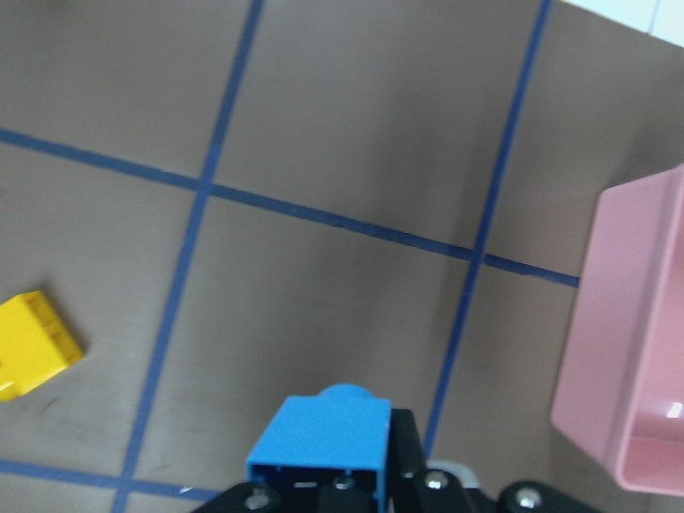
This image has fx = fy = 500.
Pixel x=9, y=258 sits 0.375 metres from the camera.
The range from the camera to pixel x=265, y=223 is 0.406 metres.
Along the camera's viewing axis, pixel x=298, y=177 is 0.410 metres out.
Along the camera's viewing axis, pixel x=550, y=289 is 0.450 metres out.
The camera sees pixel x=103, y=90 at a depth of 0.383 metres.
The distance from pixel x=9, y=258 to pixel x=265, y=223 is 0.194 metres.
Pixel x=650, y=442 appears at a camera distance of 0.461 metres.
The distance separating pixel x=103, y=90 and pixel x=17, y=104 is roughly 0.063 metres.
